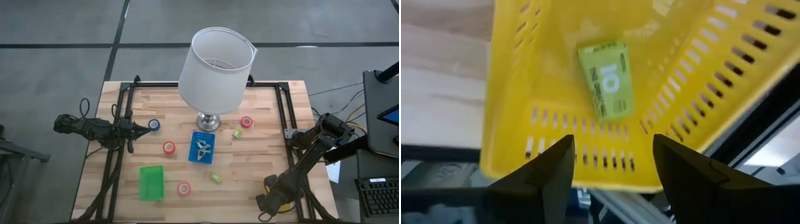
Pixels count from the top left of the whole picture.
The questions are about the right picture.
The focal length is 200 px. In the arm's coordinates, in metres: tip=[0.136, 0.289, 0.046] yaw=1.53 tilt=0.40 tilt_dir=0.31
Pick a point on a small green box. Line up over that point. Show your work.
Small green box: at (605, 79)
Going straight down, the gripper lands at: (606, 96)
Offset right in the image: about -0.001 m
Offset up in the image: about 0.013 m
Image right, in the arm's axes = (cos(yaw), sin(yaw)) = (cos(1.53), sin(1.53)) = (0.041, 0.999)
Image up, in the arm's axes = (-sin(yaw), cos(yaw)) = (-0.999, 0.041)
Move = offset right * image right + offset up * image up = -0.001 * (0.041, 0.999) + 0.013 * (-0.999, 0.041) = (-0.013, 0.000) m
Goal = tip + move = (0.136, 0.289) + (-0.013, 0.000) = (0.123, 0.289) m
Distance to move = sqrt((-0.013)^2 + 0.000^2) = 0.013 m
Lined up to begin with (within 0.02 m)? 0.013 < 0.02, so yes
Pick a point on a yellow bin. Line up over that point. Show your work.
Yellow bin: at (694, 94)
Going straight down, the gripper lands at: (606, 96)
Offset right in the image: about 0.052 m
Offset up in the image: about 0.012 m
Image right, in the arm's axes = (cos(yaw), sin(yaw)) = (cos(1.53), sin(1.53)) = (0.041, 0.999)
Image up, in the arm's axes = (-sin(yaw), cos(yaw)) = (-0.999, 0.041)
Move = offset right * image right + offset up * image up = 0.052 * (0.041, 0.999) + 0.012 * (-0.999, 0.041) = (-0.010, 0.052) m
Goal = tip + move = (0.136, 0.289) + (-0.010, 0.052) = (0.126, 0.341) m
Distance to move = sqrt((-0.010)^2 + 0.052^2) = 0.053 m
Lined up to begin with (within 0.02 m)? 0.053 >= 0.02, so no
